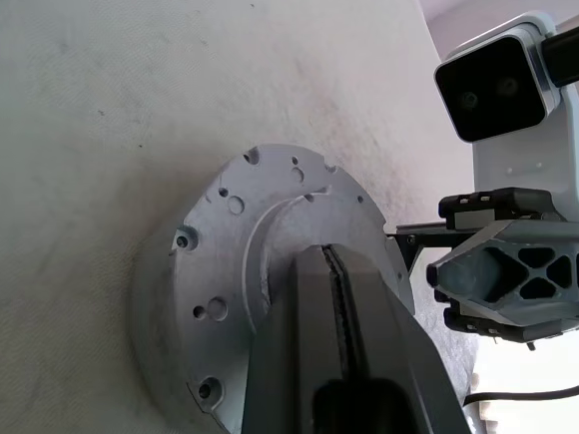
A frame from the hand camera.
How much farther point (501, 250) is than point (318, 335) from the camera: 2in.
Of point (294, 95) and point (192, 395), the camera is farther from point (294, 95).
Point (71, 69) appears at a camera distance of 4in.
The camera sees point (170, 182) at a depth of 5in.
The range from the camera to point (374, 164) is 10in.
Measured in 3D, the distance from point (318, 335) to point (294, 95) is 6in.
